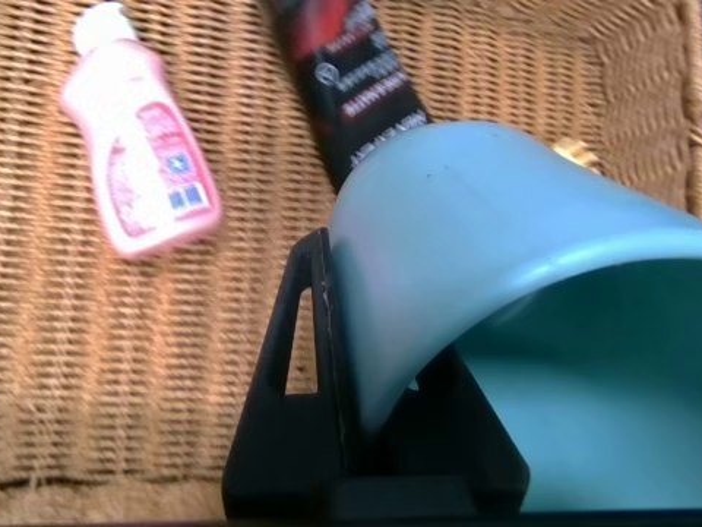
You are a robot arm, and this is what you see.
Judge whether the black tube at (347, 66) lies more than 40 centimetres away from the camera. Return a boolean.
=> False
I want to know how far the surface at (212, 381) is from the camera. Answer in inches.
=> 9.3 inches
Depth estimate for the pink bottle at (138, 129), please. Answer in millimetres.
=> 202 millimetres
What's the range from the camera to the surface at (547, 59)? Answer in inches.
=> 13.2 inches
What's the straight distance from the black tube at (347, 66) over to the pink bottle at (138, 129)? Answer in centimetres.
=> 10.8 centimetres
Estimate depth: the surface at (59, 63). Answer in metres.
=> 0.221 metres
